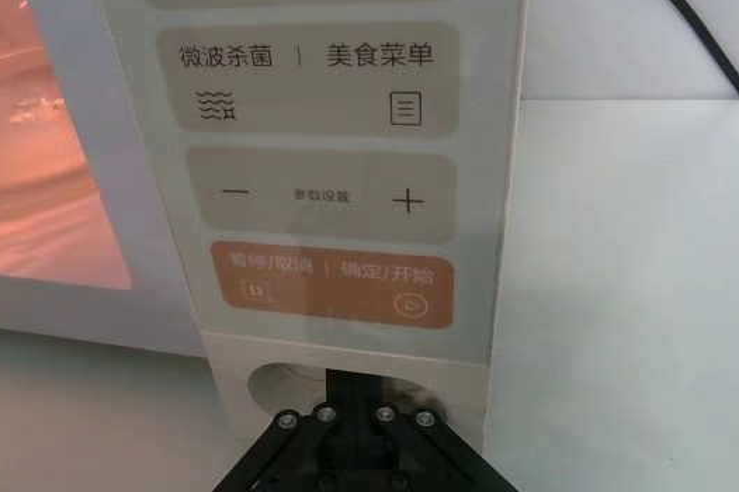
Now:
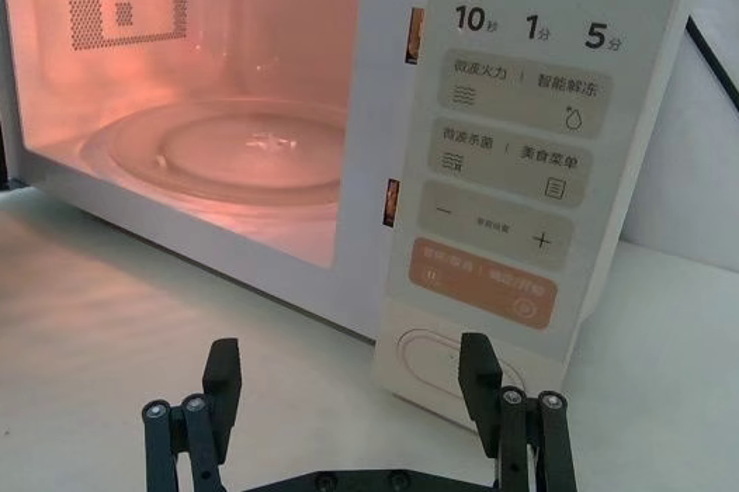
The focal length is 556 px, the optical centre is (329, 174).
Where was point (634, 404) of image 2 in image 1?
[572, 315]
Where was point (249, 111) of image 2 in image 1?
[18, 71]
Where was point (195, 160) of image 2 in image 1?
out of view
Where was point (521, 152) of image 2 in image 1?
[327, 57]
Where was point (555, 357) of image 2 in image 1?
[475, 358]
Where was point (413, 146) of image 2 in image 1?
[142, 97]
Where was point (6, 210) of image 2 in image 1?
out of view
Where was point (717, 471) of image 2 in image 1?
[684, 373]
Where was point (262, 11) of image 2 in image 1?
out of view
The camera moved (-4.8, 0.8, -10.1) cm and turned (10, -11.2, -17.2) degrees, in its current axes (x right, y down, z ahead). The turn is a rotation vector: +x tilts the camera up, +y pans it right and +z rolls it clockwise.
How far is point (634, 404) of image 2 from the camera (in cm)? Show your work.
Match in image 1: (572, 315)
Lens distortion: small
Without the rotation = (572, 315) rotated by (-10, 11.2, 17.2) degrees = (659, 545)
Disparity in y = 545 − 404 = 141 px
Pixels from centre = 545 − 174 = 371 px
Depth = (focal length × move down − pixels from centre × move ahead) / disparity = (556 × 0.8 − 371 × (-10.1)) / 141 = (444.8 − (-3747.1)) / 141 = 4191.9 / 141 = 29.7 cm
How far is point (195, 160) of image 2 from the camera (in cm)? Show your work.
Match in image 1: out of view, so can't triangulate
Depth ≈ 43.4 cm
